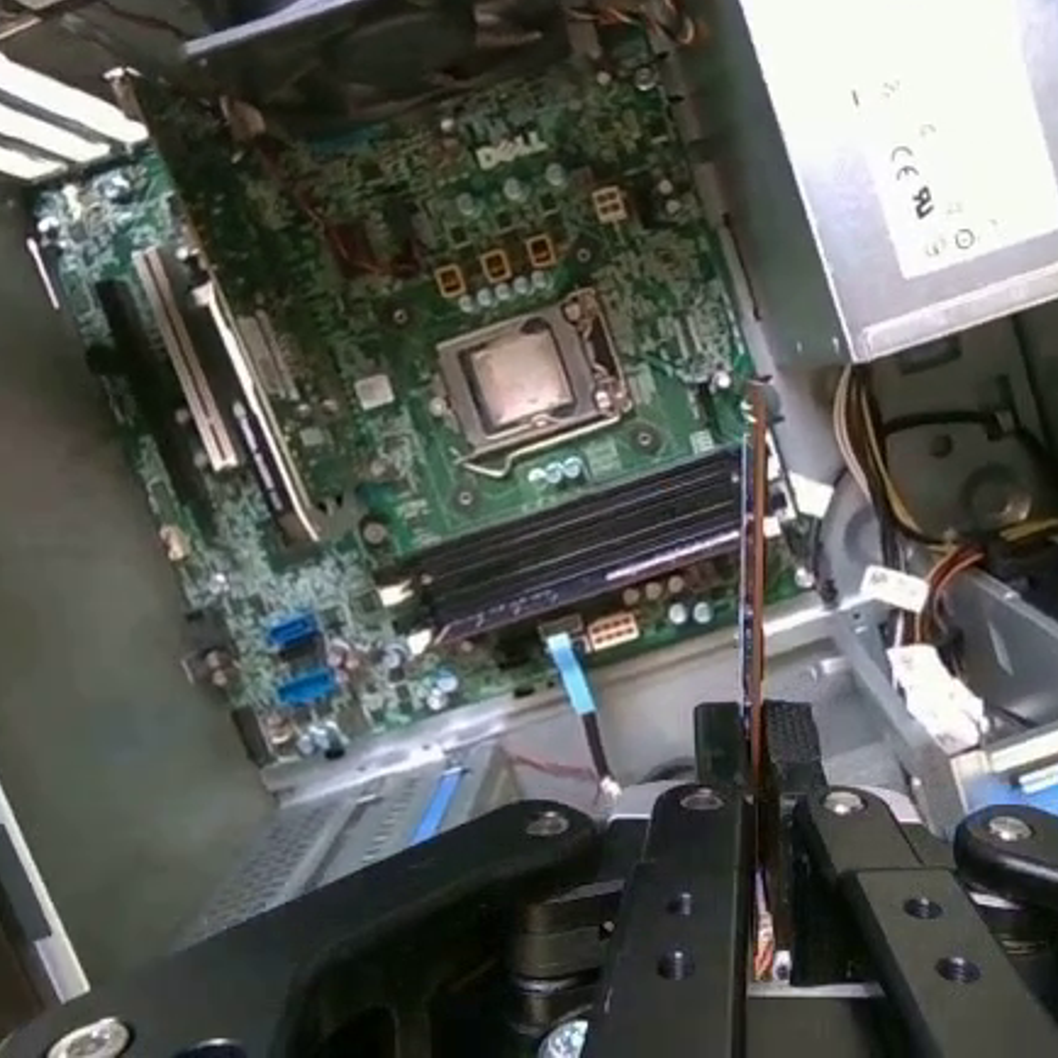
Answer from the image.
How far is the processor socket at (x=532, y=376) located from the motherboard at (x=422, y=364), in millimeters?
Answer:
Measured point to point, the processor socket at (x=532, y=376) and the motherboard at (x=422, y=364) are 44mm apart.
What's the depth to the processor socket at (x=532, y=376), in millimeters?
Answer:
The depth of the processor socket at (x=532, y=376) is 373mm.
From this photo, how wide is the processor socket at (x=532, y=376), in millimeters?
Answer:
The estimated width of the processor socket at (x=532, y=376) is 66mm.
